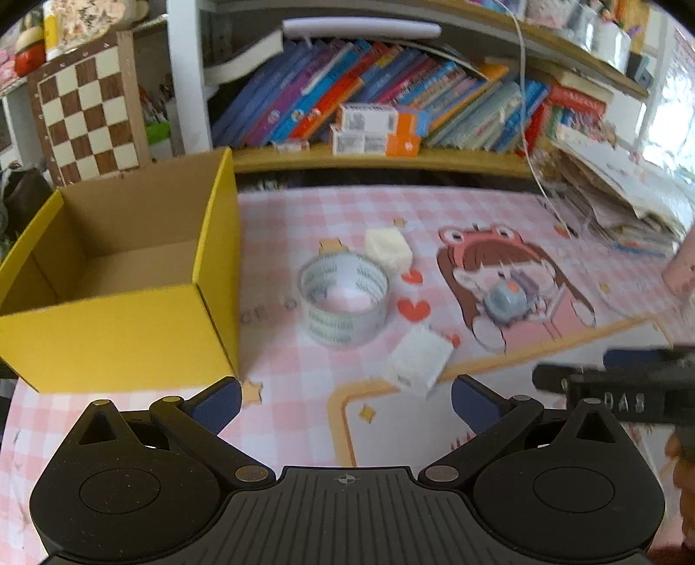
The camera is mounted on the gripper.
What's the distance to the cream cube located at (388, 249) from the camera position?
34.1 centimetres
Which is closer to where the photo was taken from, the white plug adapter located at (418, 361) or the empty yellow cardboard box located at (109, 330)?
The empty yellow cardboard box
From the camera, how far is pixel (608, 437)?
6.1 centimetres
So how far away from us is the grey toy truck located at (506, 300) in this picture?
29.2 centimetres
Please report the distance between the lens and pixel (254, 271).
34.6 centimetres
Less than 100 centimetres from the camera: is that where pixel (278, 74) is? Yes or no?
Yes
